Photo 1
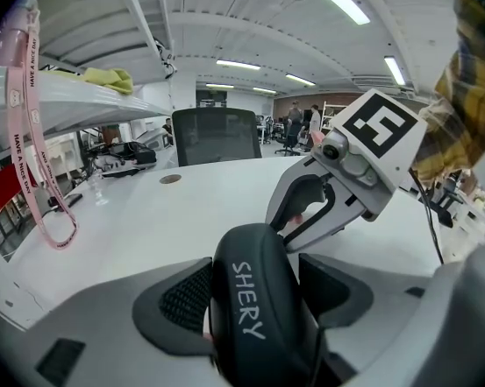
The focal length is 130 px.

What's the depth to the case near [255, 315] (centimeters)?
Looking through the camera, the case near [255, 315] is about 6 cm away.
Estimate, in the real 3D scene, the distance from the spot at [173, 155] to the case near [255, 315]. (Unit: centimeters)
The Euclidean distance from the spot at [173, 155] to the case near [255, 315] measures 150 cm.
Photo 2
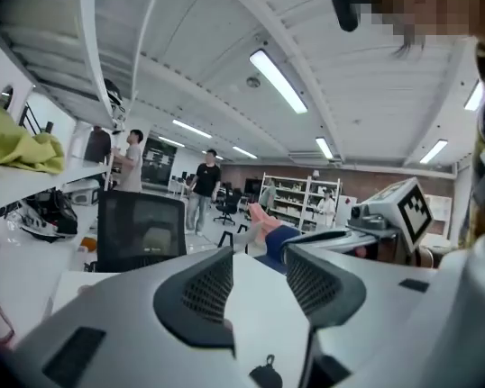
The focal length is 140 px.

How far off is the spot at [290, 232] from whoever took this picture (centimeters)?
The distance from the camera to the spot at [290, 232] is 136 cm.
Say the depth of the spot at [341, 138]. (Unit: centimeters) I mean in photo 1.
The spot at [341, 138] sits 10 cm from the camera.
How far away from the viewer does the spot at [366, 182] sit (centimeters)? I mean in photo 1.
The camera is separated from the spot at [366, 182] by 9 cm.
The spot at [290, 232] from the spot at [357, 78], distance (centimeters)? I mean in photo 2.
Between the spot at [290, 232] and the spot at [357, 78], the distance is 225 cm.
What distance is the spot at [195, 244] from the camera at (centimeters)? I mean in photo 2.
The estimated depth of the spot at [195, 244] from the camera is 240 cm.
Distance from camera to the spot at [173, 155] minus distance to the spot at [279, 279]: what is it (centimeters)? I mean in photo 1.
Relative to the spot at [279, 279], the spot at [173, 155] is further back by 121 cm.
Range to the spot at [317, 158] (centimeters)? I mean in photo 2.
The estimated depth of the spot at [317, 158] from the camera is 402 cm.
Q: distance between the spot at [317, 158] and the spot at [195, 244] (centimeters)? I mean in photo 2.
The segment joining the spot at [317, 158] and the spot at [195, 244] has a length of 425 cm.
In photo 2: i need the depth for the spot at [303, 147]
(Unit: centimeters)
Seen from the camera, the spot at [303, 147] lies at a depth of 394 cm.
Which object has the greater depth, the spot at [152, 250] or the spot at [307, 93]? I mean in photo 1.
Out of the spot at [152, 250] and the spot at [307, 93], the one further from the camera is the spot at [307, 93].
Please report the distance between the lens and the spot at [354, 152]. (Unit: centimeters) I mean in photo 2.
The range from the camera to the spot at [354, 152] is 312 cm.
